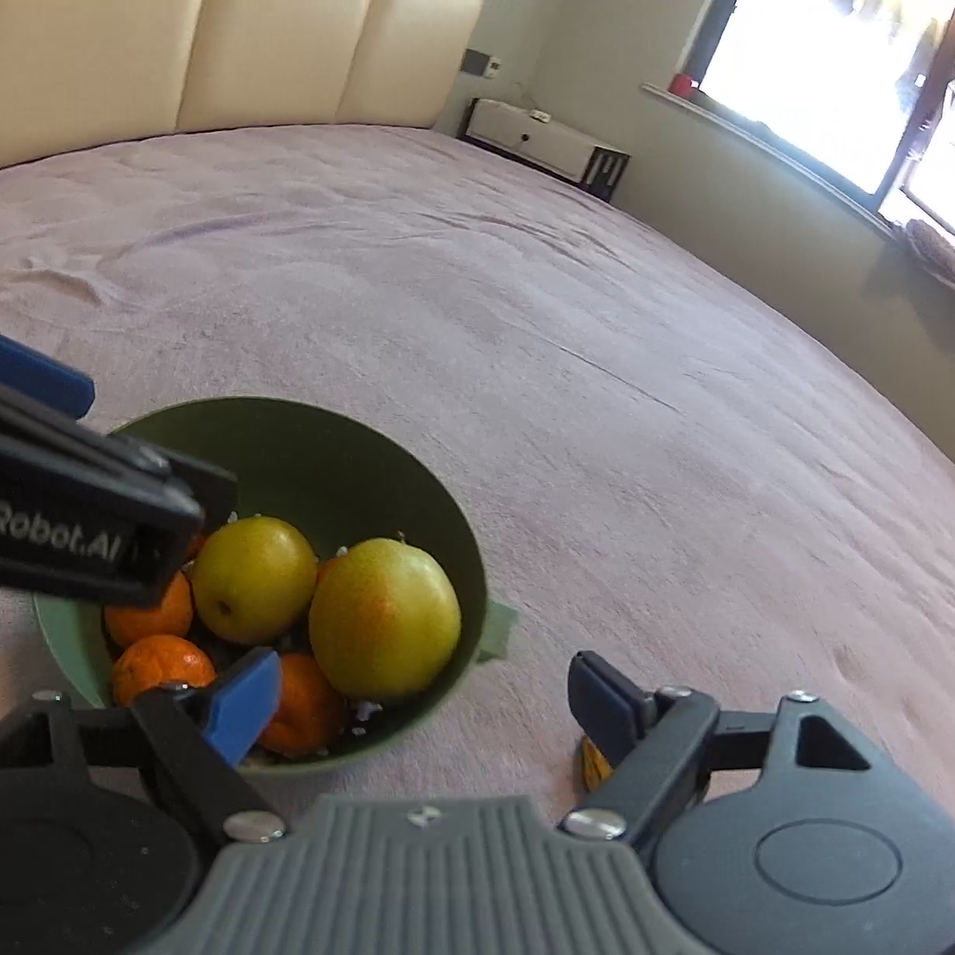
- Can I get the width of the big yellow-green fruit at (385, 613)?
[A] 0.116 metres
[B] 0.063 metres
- [B]
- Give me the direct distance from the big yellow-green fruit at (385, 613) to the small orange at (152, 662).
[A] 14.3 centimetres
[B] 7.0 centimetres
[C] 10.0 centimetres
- [C]
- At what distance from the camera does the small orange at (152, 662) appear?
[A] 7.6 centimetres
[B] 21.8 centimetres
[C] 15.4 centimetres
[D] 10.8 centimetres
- [B]
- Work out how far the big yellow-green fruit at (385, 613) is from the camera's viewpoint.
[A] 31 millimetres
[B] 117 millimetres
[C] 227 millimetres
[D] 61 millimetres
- [C]
